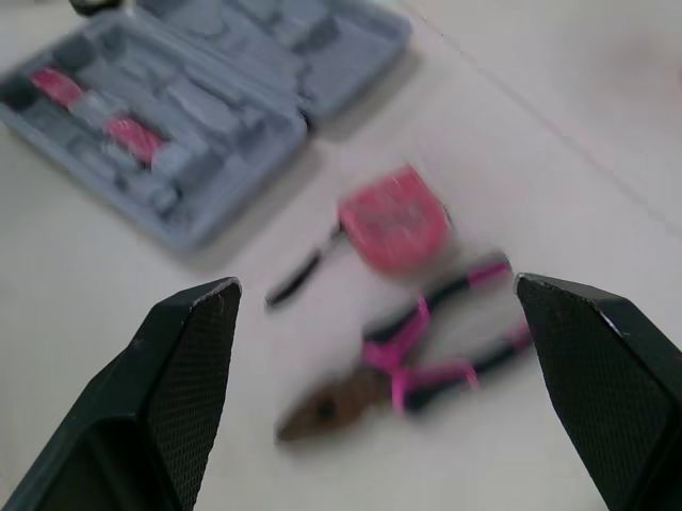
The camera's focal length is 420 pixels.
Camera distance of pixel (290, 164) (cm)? around 27.6 cm
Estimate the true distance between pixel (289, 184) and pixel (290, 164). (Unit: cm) around 1.6 cm
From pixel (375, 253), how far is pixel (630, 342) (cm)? around 17.3 cm
